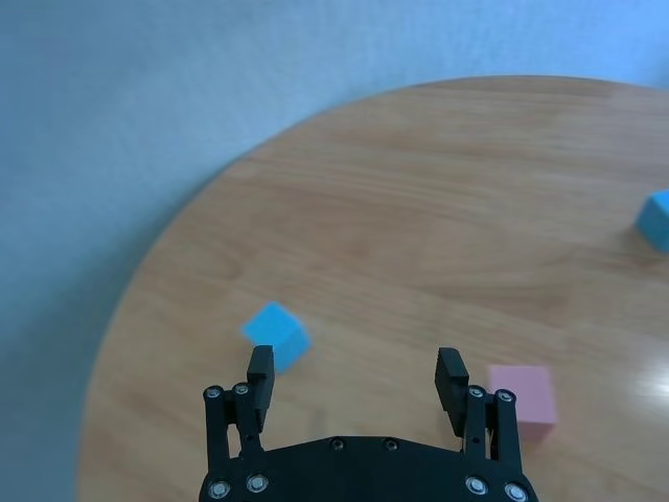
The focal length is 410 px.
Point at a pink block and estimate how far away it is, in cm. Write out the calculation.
Position in the image: (530, 382)
Edges: (523, 366), (523, 439)
Size in pixels = 439 − 366 = 73 px
Physical size ≈ 4.0 cm
Distance from the camera = focal length × physical size ÷ size in pixels = 410 × 4.0 ÷ 73 = 22.5 cm
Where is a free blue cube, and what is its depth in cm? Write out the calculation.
Position in the image: (273, 326)
Edges: (257, 313), (298, 356)
Size in pixels = √((298 − 257)² + (356 − 313)²) = 59 px
Physical size ≈ 4.1 cm
Distance from the camera = focal length × physical size ÷ size in pixels = 410 × 4.1 ÷ 59 = 28.5 cm
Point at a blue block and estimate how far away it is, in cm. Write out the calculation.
Position in the image: (653, 219)
Edges: (652, 195), (652, 244)
Size in pixels = 244 − 195 = 49 px
Physical size ≈ 3.5 cm
Distance from the camera = focal length × physical size ÷ size in pixels = 410 × 3.5 ÷ 49 = 29.3 cm
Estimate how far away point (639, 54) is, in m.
0.874
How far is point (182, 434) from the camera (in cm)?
26.9
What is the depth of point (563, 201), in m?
0.328
